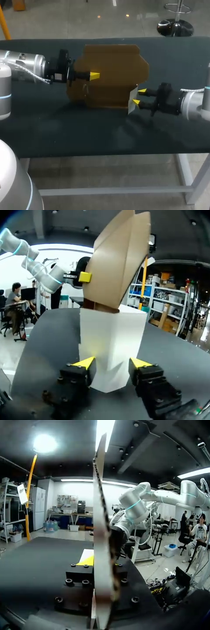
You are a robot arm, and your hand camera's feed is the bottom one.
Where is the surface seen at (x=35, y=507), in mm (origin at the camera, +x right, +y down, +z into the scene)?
(-2991, -743, 3139)

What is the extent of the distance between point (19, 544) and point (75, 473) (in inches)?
167.94

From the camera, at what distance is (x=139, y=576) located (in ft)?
1.033

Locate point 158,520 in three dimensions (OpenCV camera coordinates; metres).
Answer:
(3.100, -0.243, 4.693)

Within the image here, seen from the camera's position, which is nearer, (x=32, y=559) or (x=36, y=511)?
(x=32, y=559)

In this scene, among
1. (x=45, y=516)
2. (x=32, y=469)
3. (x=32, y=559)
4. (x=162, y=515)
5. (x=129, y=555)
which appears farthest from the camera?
(x=162, y=515)

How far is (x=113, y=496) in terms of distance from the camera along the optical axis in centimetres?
498.5

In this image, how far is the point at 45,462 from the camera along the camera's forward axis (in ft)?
9.754

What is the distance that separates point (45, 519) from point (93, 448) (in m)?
3.988

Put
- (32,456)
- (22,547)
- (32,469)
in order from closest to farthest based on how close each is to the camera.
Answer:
(22,547)
(32,469)
(32,456)

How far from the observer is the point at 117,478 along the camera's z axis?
175.61 inches

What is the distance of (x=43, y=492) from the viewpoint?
3.576 m

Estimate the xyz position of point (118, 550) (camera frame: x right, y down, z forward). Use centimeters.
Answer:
(5.0, 9.3, 32.7)

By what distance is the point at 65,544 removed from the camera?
58.3cm

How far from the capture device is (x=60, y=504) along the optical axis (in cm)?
460.6

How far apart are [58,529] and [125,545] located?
331.7 cm

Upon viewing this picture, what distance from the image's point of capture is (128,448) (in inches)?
92.10

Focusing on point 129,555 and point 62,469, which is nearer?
point 129,555

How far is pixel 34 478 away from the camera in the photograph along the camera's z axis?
11.584 feet

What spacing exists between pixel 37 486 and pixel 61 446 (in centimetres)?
281.6

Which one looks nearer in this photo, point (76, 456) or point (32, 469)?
point (32, 469)

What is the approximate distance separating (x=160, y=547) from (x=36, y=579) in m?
3.351

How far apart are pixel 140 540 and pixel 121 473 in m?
3.740
